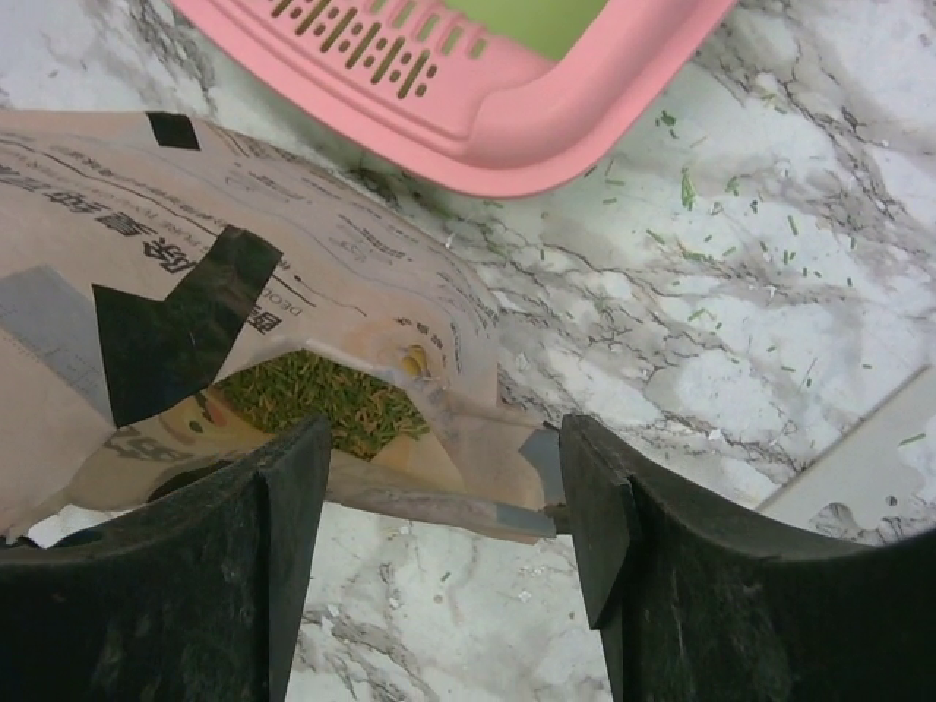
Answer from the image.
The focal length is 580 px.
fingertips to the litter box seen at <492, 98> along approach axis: 15cm
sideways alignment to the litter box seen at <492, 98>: right: 2cm
